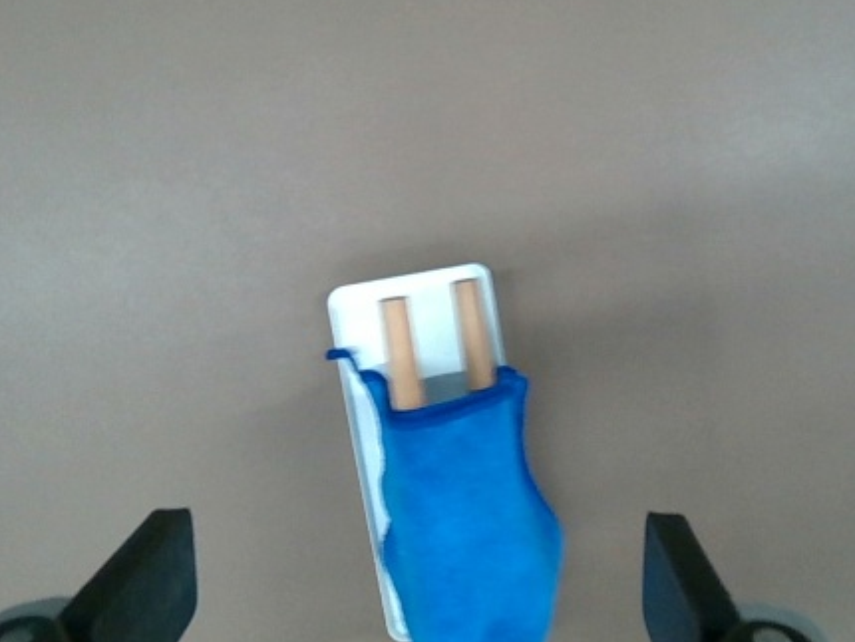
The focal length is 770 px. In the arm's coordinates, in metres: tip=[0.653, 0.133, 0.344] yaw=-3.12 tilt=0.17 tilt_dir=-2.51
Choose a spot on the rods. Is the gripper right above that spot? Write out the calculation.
Rods: pixel (396, 338)
Going straight down, the gripper lands at: (383, 395)
Offset right in the picture ~ 0.006 m
Offset up in the picture ~ 0.031 m
Picture right, in the arm's axes = (cos(yaw), sin(yaw)) = (cos(-3.12), sin(-3.12)) = (-1.000, -0.022)
Picture up, in the arm's axes = (-sin(yaw), cos(yaw)) = (0.022, -1.000)
Move = offset right * picture right + offset up * picture up = 0.006 * (-1.000, -0.022) + 0.031 * (0.022, -1.000) = (-0.005, -0.031) m
Goal = tip + move = (0.653, 0.133) + (-0.005, -0.031) = (0.648, 0.102) m
Length of the move = sqrt((-0.005)**2 + (-0.031)**2) = 0.031 m
Lined up (within 0.02 m)? 0.031 >= 0.02, so no
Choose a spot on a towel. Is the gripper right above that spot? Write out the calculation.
Towel: pixel (466, 531)
Going straight down, the gripper lands at: (383, 395)
Offset right in the picture ~ 0.040 m
Offset up in the picture ~ -0.069 m
Picture right, in the arm's axes = (cos(yaw), sin(yaw)) = (cos(-3.12), sin(-3.12)) = (-1.000, -0.022)
Picture up, in the arm's axes = (-sin(yaw), cos(yaw)) = (0.022, -1.000)
Move = offset right * picture right + offset up * picture up = 0.040 * (-1.000, -0.022) + (-0.069) * (0.022, -1.000) = (-0.042, 0.068) m
Goal = tip + move = (0.653, 0.133) + (-0.042, 0.068) = (0.611, 0.201) m
Length of the move = sqrt((-0.042)**2 + 0.068**2) = 0.080 m
Lined up (within 0.02 m)? 0.080 >= 0.02, so no
